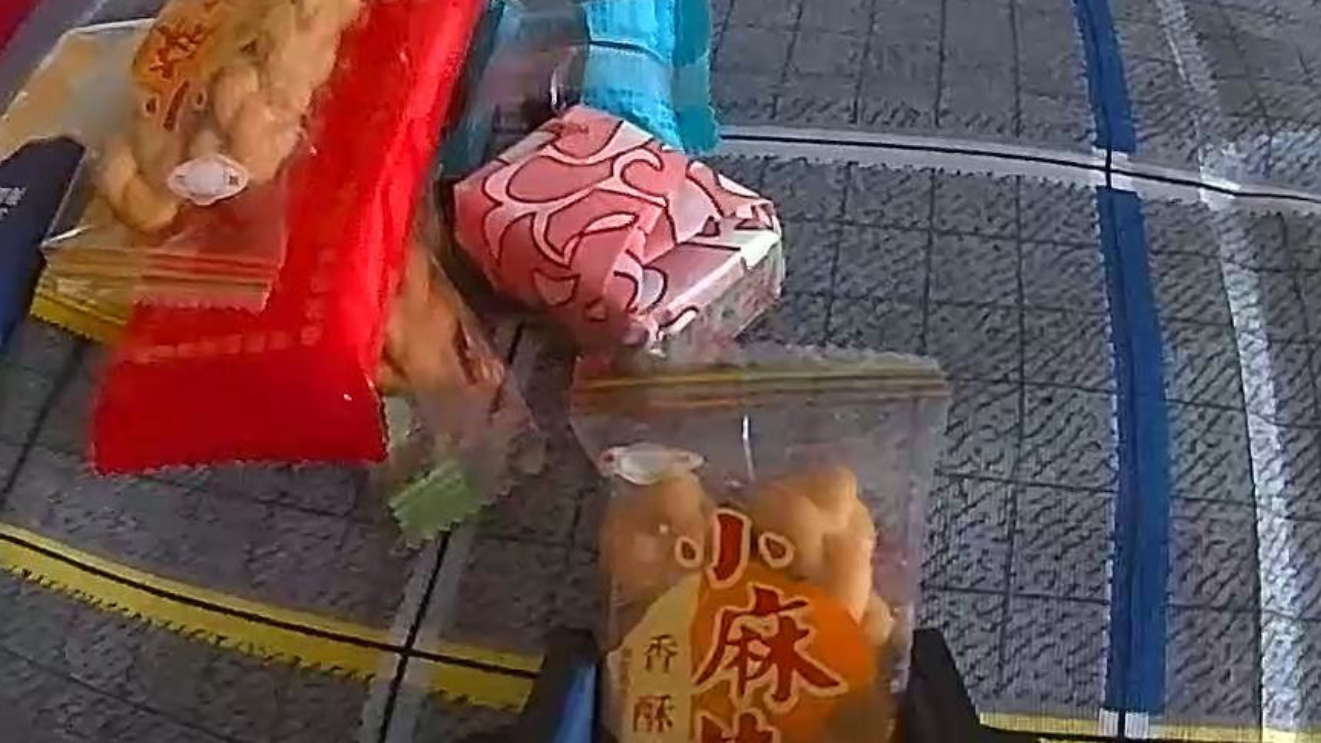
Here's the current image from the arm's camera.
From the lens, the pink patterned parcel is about 14 centimeters away.
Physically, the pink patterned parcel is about 5 centimeters in length.
